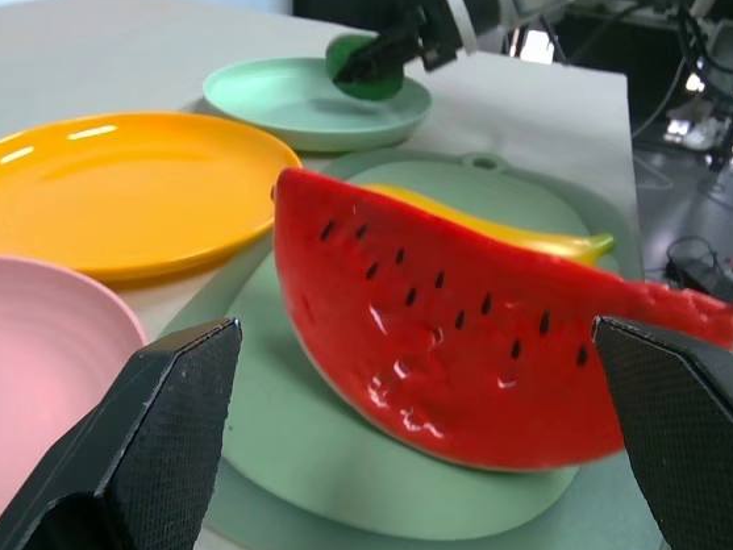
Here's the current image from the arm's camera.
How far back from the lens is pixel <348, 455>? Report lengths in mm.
roughly 182 millimeters
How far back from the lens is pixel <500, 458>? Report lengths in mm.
roughly 169 millimeters
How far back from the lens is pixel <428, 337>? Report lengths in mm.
roughly 174 millimeters
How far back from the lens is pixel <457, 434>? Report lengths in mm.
roughly 175 millimeters
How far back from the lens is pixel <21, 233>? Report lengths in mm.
roughly 274 millimeters
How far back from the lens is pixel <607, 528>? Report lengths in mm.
roughly 167 millimeters
